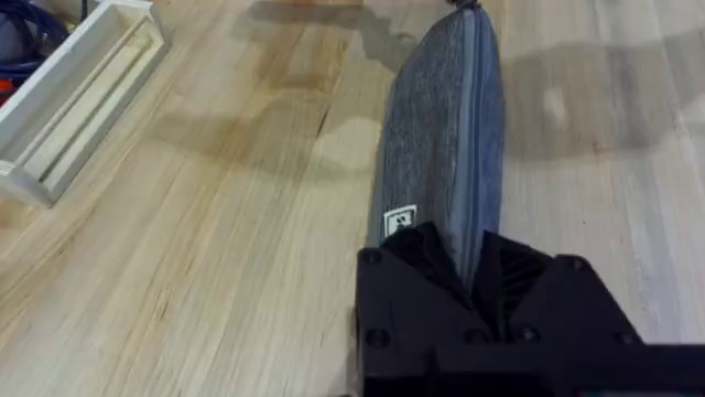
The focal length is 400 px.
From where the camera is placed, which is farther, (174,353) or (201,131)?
(201,131)

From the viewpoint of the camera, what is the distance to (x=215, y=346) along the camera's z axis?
233 millimetres

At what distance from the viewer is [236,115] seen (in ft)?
1.069

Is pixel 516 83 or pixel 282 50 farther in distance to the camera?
pixel 282 50

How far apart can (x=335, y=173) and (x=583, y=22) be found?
291 millimetres

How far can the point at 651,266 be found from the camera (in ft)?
0.834

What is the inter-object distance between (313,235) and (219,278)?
6.5cm

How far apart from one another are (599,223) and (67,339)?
13.51 inches

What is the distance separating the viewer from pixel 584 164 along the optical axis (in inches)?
11.65

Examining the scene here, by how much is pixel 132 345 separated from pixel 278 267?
0.094 metres

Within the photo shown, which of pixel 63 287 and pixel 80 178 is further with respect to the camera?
pixel 80 178

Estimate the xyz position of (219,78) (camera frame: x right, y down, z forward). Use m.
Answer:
(-0.113, -0.107, 0.348)

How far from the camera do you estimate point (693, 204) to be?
0.277 metres

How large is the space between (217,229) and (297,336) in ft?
0.302

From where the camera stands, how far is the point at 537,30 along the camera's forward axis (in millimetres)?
377

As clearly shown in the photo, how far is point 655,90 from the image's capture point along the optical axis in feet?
1.096

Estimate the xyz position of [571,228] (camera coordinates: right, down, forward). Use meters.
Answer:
(0.149, 0.018, 0.269)

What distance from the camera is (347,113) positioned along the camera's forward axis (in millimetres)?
325

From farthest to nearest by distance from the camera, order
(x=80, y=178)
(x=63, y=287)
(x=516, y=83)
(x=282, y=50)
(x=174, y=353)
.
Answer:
(x=282, y=50), (x=516, y=83), (x=80, y=178), (x=63, y=287), (x=174, y=353)

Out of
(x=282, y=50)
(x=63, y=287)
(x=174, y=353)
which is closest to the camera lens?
(x=174, y=353)

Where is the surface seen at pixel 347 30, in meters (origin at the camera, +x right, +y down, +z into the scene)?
(-0.002, -0.163, 0.380)

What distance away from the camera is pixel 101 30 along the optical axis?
0.330 metres
